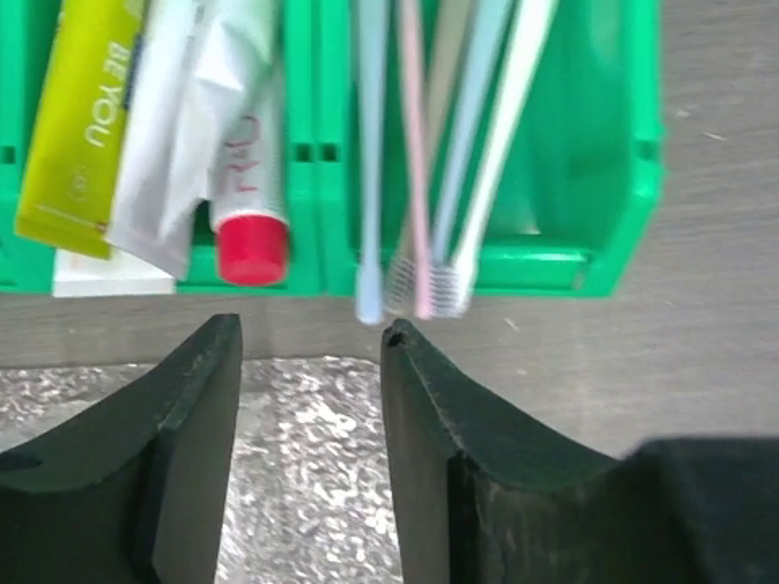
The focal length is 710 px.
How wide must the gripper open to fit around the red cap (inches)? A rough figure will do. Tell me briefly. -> Looks like 1 inch.
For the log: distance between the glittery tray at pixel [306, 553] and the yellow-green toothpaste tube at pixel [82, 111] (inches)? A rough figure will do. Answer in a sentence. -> I'd say 9 inches.
